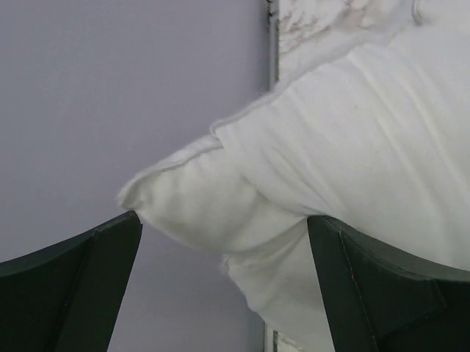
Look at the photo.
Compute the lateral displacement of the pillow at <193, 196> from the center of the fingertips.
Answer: left 0.5 in
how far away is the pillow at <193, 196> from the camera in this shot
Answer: 5.2 in
